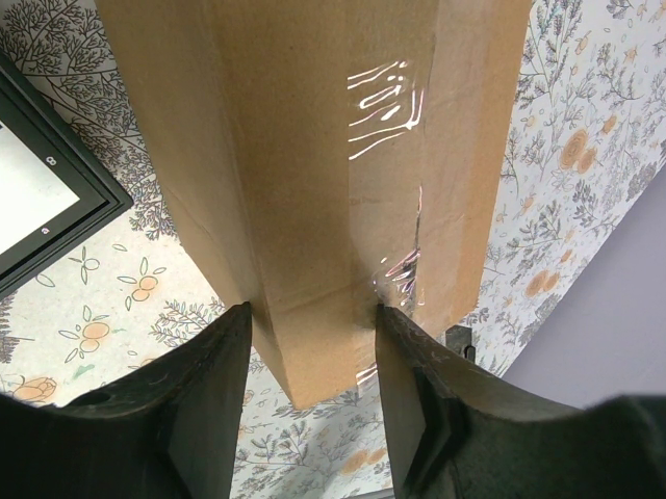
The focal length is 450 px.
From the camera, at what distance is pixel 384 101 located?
0.345 feet

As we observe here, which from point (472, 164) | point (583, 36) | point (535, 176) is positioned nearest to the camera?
point (472, 164)

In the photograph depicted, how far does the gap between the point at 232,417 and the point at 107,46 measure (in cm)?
15.5

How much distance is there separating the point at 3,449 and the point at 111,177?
165 mm

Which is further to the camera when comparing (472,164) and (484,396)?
(472,164)

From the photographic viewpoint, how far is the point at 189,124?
11.0cm

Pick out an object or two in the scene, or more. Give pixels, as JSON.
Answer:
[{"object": "clear tape", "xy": [385, 104]}]

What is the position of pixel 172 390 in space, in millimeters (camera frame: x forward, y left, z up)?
(72, 26, -23)

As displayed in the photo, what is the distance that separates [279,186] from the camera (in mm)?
101

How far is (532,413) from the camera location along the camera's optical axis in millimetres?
41

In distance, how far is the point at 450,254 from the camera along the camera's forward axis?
0.156m

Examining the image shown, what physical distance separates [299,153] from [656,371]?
0.646 metres

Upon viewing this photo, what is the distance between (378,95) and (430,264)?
0.067 m

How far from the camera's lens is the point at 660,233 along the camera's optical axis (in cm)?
60.0

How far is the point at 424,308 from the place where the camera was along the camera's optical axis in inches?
6.49

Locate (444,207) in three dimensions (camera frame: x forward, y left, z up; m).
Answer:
(0.140, -0.035, 0.013)

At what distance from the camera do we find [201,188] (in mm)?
129

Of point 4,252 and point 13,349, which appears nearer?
point 4,252
